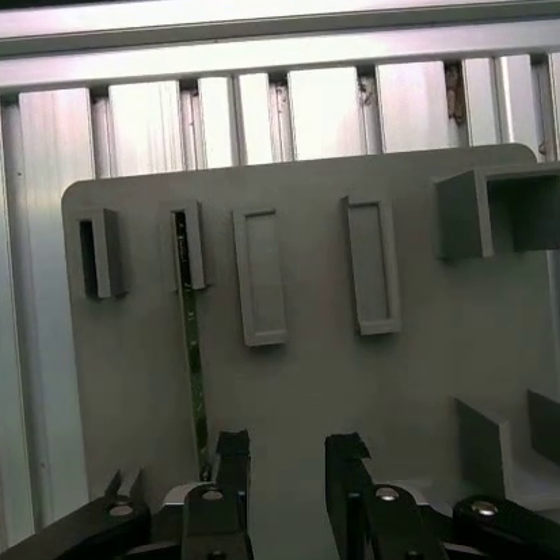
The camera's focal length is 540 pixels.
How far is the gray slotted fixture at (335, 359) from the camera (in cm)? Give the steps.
Actual span ~ 20.5 cm
Endpoints: (79, 383), (552, 340)
Apparent span = sqrt((552 - 79)**2 + (383 - 340)**2) = 475 px
Distance = focal length * actual span / apparent span = 540 * 20.5 / 475 = 23.3 cm
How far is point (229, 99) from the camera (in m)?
0.239
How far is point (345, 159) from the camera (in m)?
0.230
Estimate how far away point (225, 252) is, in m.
0.227
